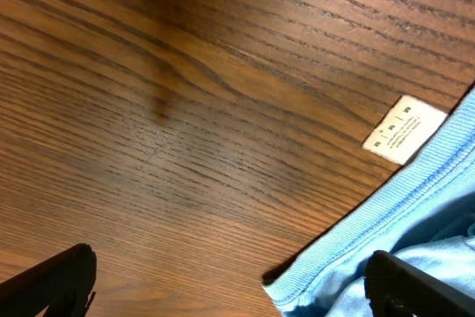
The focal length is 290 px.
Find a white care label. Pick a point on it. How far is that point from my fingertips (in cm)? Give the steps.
Where the fingertips would meet: at (229, 260), depth ~ 9.5 cm
White care label: at (413, 120), depth ~ 11.6 cm
Ahead = object depth - fingertip depth = 11.6 - 9.5 = 2.1 cm
Right of the fingertips ~ 7.5 cm
Down from the fingertips ~ -5.0 cm
Total distance = sqrt(ahead**2 + right**2 + down**2) = sqrt(2.1**2 + 7.5**2 + (-5.0)**2) = 9.3 cm
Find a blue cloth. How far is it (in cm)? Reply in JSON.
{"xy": [423, 220], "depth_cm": 14.2}
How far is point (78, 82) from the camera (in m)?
0.111
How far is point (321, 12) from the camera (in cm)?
9.5
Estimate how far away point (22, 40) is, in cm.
10.2
